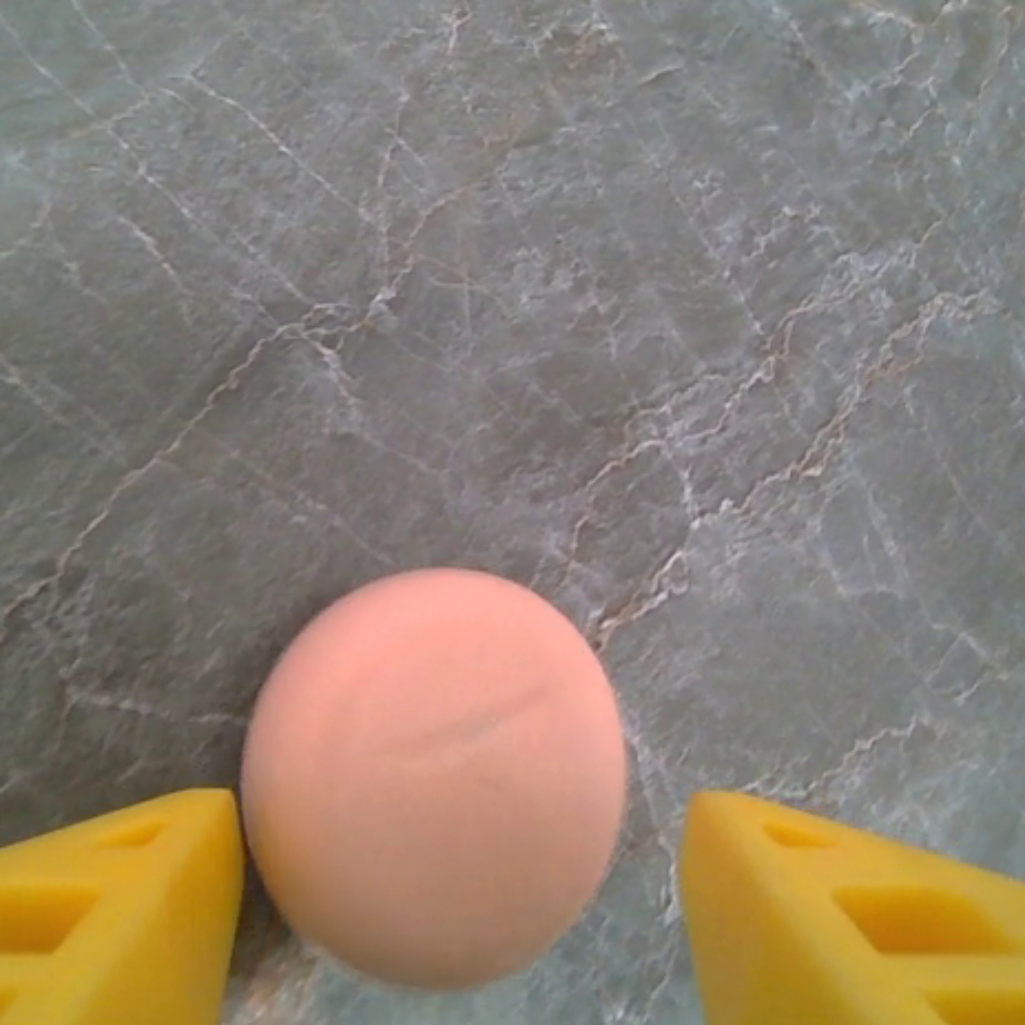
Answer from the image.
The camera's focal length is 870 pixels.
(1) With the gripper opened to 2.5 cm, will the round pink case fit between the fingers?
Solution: no
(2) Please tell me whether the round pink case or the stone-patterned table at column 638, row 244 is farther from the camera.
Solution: stone-patterned table
